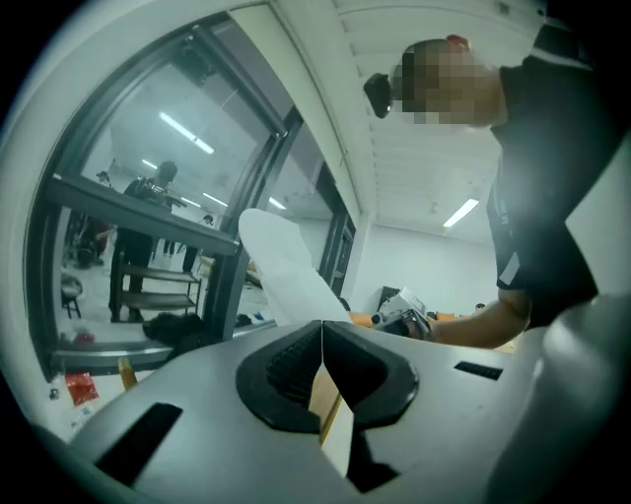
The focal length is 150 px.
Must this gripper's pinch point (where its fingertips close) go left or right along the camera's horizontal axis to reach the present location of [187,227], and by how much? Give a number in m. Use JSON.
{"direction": "left", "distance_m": 0.543}

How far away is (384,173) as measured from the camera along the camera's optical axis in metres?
2.27

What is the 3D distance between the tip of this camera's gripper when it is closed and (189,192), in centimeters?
76.2

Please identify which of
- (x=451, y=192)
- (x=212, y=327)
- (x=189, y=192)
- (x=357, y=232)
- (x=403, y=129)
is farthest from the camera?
(x=357, y=232)

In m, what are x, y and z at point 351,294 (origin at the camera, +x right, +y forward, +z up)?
(0.728, 3.090, -0.927)

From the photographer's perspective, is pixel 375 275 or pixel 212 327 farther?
pixel 375 275

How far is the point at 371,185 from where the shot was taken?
8.478 feet

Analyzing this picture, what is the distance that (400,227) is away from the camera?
3929 millimetres

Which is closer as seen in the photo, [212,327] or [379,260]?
[212,327]

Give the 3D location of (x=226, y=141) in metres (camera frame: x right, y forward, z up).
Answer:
(-0.471, 0.584, 0.573)

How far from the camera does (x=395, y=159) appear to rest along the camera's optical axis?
6.197 feet

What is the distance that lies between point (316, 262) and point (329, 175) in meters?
1.28

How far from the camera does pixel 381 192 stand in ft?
9.24

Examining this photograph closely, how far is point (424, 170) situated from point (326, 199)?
5.387 ft

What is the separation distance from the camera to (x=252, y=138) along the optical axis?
0.72m

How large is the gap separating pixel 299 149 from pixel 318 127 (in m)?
0.26

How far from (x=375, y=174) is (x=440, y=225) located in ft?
7.77

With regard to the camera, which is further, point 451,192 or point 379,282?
point 379,282

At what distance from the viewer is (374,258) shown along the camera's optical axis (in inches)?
155.21

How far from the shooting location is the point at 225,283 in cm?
72.0

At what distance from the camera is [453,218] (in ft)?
7.07

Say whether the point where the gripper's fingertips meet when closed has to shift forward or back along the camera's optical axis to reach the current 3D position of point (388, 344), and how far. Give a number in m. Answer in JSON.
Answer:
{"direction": "back", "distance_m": 0.042}

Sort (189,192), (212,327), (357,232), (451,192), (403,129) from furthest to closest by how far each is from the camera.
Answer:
(357,232)
(451,192)
(403,129)
(212,327)
(189,192)

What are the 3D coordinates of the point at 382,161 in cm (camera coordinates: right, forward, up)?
(101.6, 202.5, 143.3)

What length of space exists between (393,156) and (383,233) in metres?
2.48

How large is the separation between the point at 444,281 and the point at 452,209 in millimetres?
2023

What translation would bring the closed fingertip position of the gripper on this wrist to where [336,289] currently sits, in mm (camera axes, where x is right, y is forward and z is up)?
(398, 3004, -763)
